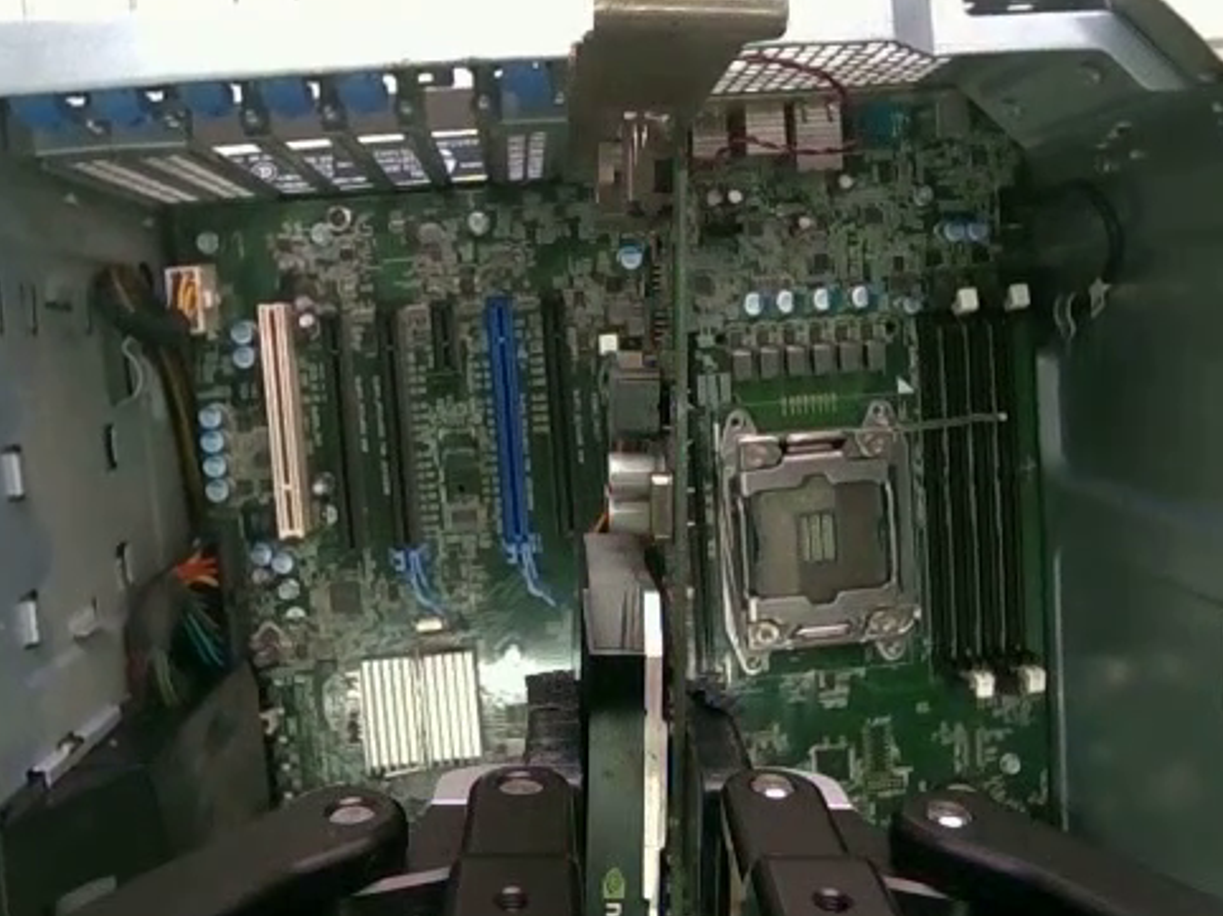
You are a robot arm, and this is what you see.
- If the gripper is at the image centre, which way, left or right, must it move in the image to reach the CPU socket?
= right
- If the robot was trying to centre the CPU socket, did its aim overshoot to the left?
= yes
